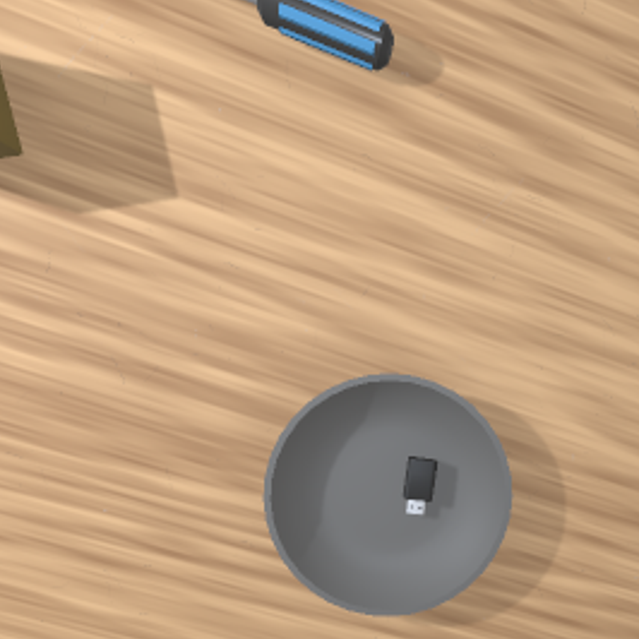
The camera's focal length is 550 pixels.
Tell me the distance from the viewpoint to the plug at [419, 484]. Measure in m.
Around 0.230 m.
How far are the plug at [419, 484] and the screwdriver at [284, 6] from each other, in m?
Around 0.198 m.
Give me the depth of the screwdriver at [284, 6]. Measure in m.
Around 0.254 m.
